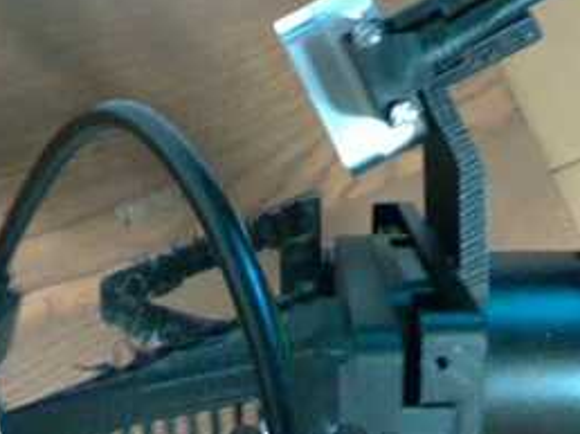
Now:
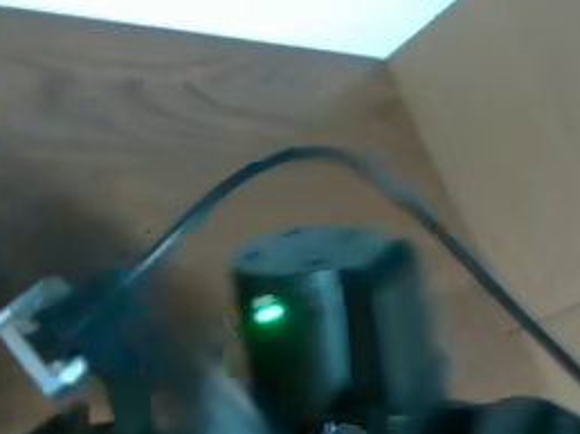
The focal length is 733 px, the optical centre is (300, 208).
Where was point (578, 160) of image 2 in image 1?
out of view
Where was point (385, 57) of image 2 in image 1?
out of view
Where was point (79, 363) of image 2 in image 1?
moved
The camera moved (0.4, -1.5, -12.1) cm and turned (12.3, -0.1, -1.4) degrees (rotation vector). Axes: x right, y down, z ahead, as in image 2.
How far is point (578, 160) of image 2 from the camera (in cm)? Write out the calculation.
In image 1: out of view, so can't triangulate
Depth by eye ≈ 86.6 cm
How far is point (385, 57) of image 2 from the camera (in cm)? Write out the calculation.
In image 1: out of view, so can't triangulate
Depth by eye ≈ 103.5 cm
